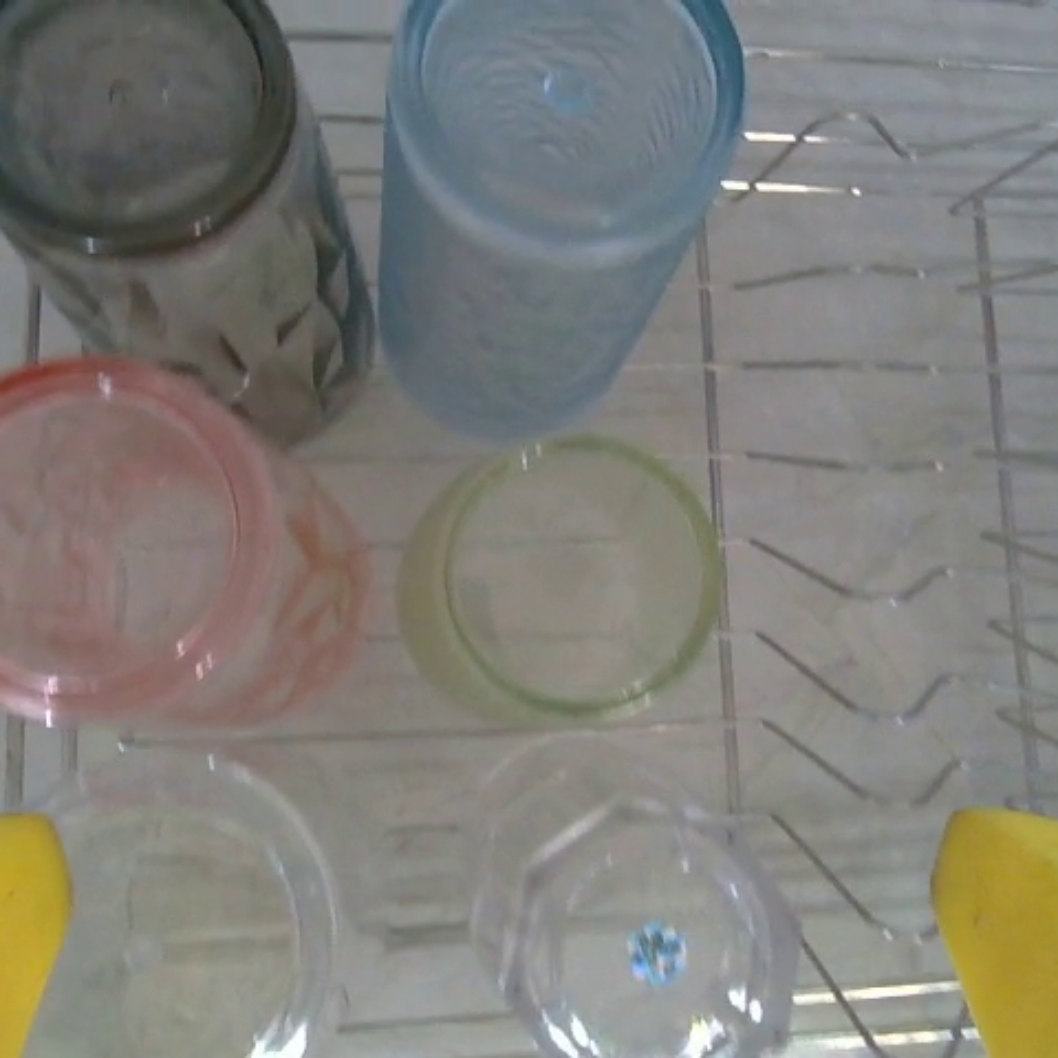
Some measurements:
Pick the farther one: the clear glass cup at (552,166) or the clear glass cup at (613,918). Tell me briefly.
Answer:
The clear glass cup at (613,918) is farther.
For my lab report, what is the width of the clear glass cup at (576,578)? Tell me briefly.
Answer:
Close to 66mm.
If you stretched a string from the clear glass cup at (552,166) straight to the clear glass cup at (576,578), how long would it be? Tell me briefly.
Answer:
The distance is about 77mm.
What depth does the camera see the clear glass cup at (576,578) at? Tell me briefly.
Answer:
174mm or so.
